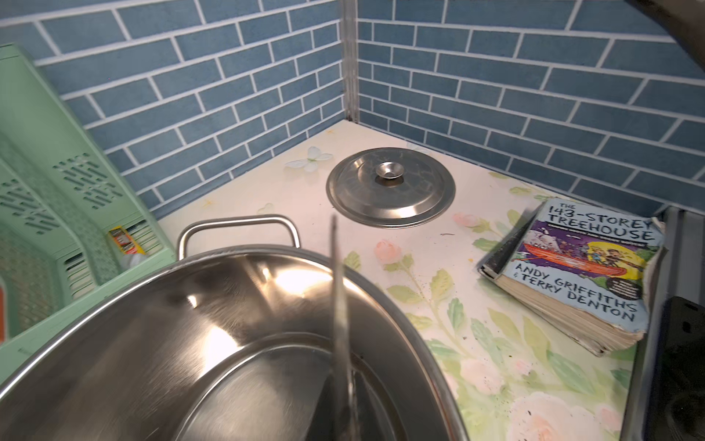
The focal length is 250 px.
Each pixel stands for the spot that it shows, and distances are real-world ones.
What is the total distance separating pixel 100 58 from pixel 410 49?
0.570 meters

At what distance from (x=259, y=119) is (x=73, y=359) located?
0.537 metres

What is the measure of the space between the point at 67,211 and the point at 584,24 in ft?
2.723

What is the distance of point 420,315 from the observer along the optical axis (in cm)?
32.8

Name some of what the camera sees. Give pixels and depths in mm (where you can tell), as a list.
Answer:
- spoon [339, 306]
- paperback book [587, 263]: 307 mm

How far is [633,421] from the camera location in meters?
0.241

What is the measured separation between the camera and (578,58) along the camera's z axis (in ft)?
1.309

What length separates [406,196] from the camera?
1.510ft

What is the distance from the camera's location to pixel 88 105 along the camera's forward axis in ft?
1.258

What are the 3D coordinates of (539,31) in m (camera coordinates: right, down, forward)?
(0.323, -0.318, 0.410)

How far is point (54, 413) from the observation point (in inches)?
6.23

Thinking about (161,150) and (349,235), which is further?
(161,150)

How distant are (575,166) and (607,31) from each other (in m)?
0.200

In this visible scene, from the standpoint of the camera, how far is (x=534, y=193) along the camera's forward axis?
465 millimetres

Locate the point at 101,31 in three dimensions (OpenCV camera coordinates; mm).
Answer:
(-353, -280, 360)

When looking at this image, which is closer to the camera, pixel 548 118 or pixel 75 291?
pixel 75 291

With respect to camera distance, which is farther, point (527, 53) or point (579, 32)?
point (527, 53)

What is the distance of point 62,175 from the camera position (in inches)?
15.55
